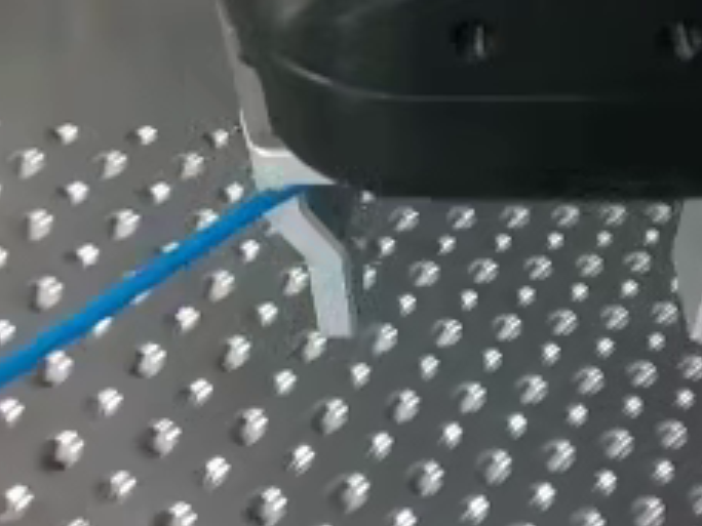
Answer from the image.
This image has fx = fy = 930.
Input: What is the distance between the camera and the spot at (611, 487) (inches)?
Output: 9.6 inches
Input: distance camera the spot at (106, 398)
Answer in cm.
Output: 21.7 centimeters
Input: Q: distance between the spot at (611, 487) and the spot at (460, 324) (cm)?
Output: 6.0 centimeters
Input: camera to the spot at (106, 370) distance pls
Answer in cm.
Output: 22.1 centimeters
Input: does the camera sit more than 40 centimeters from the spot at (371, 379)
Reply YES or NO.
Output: NO
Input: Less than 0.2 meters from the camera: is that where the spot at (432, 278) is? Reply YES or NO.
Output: NO
